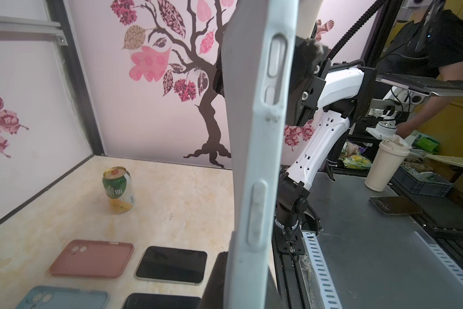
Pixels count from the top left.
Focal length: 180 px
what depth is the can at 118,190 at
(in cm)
Roughly 49.8 centimetres from the viewpoint.
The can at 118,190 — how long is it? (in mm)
Around 125 millimetres long.
